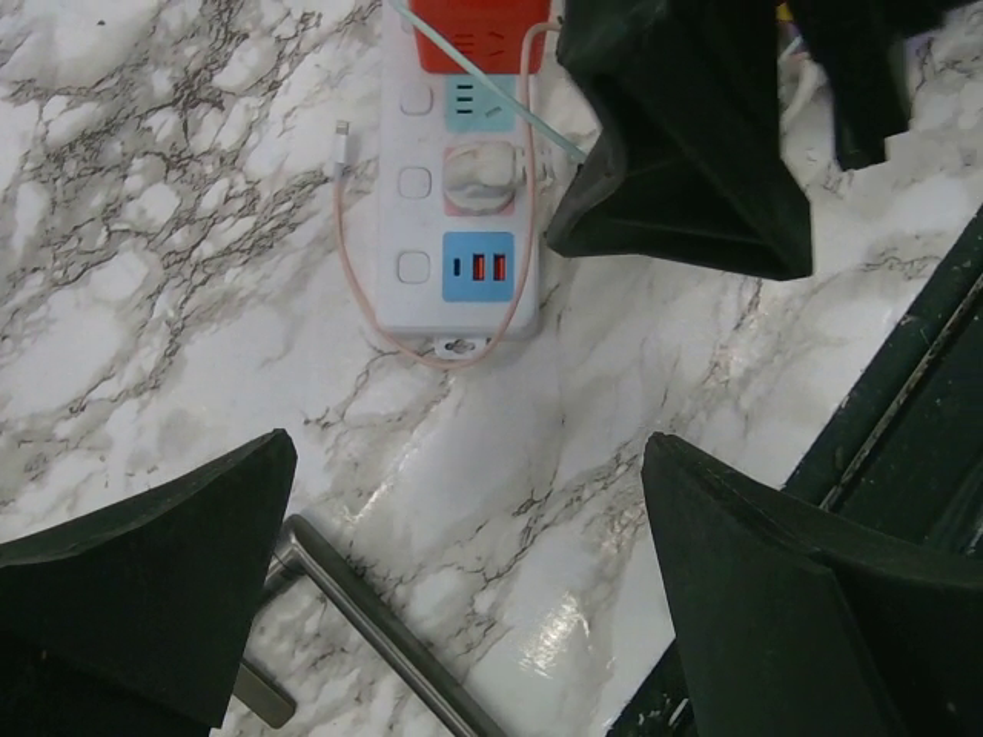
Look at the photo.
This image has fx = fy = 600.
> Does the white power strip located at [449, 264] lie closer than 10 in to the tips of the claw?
yes
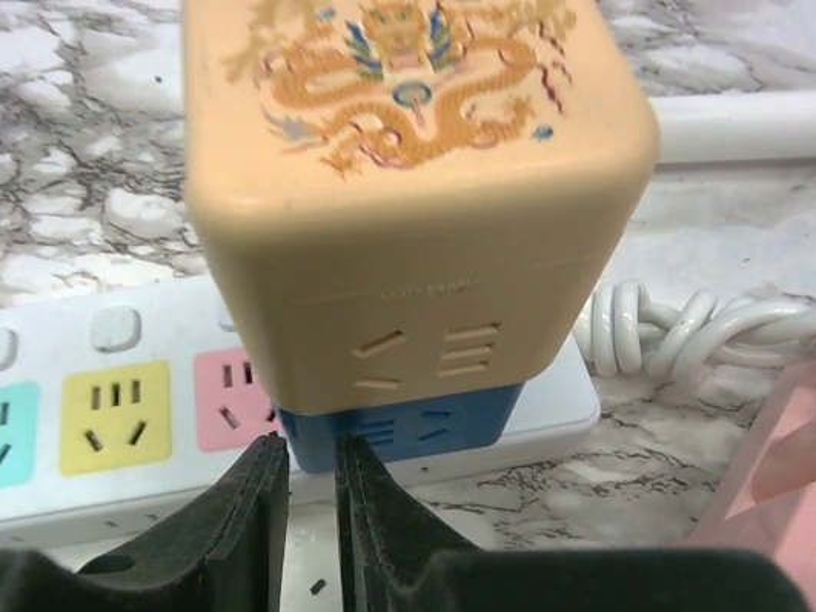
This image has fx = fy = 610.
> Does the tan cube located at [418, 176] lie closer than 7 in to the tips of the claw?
yes
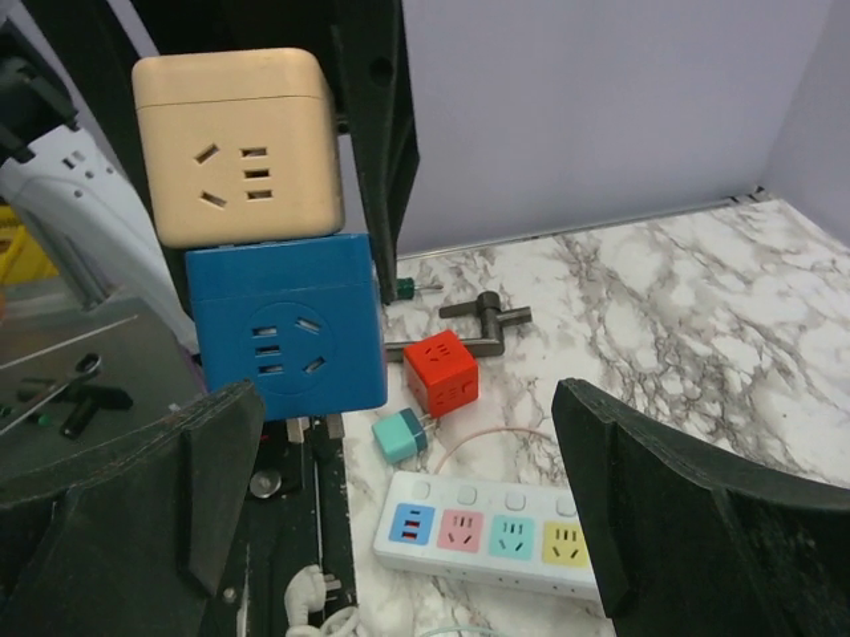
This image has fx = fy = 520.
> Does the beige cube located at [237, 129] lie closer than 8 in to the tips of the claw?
yes
